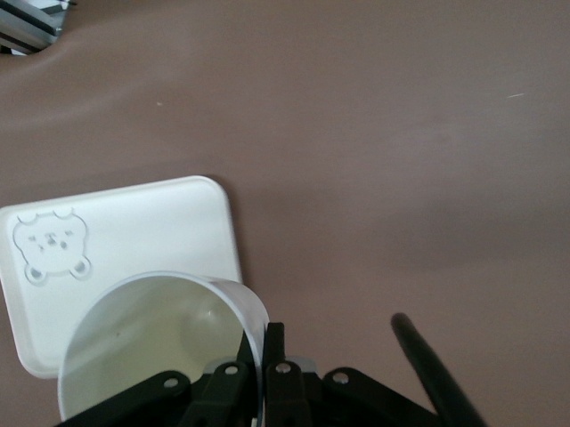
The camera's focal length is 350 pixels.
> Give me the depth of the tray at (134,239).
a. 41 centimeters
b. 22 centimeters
a
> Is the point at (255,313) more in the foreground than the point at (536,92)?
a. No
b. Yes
b
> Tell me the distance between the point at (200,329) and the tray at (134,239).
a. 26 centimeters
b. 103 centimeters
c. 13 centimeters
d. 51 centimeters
a
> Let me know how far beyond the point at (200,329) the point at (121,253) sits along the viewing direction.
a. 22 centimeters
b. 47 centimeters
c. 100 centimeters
a
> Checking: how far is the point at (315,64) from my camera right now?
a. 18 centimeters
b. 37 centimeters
b
